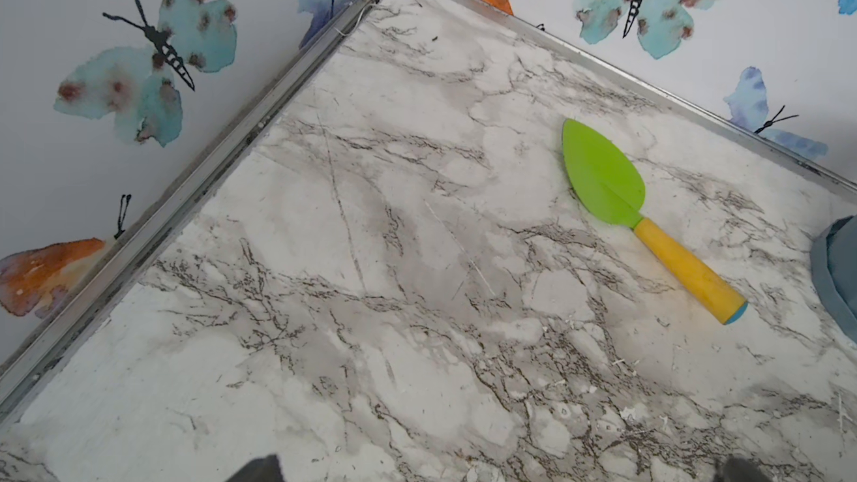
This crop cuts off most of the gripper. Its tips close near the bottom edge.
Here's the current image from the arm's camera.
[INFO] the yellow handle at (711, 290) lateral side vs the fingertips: right
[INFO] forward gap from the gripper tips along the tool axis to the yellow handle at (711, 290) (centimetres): 22.5
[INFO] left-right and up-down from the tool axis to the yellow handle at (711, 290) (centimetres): right: 17.5; down: 10.9
